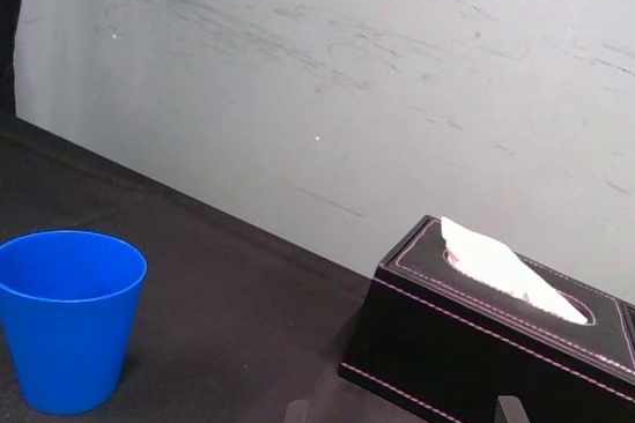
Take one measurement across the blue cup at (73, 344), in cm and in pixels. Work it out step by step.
Actual size ≈ 9.5 cm
Edges: (73, 231), (73, 413)
Size in the image = 413 - 231 = 182 px
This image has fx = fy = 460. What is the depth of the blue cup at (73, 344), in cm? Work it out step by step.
Distance from the camera = focal length × actual size / size in the image = 460 × 9.5 / 182 = 24.0 cm
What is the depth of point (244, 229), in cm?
46.5
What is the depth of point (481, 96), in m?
0.595
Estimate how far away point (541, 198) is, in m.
0.614
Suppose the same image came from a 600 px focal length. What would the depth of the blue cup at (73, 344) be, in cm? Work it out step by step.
Distance from the camera = focal length × actual size / size in the image = 600 × 9.5 / 182 = 31.3 cm
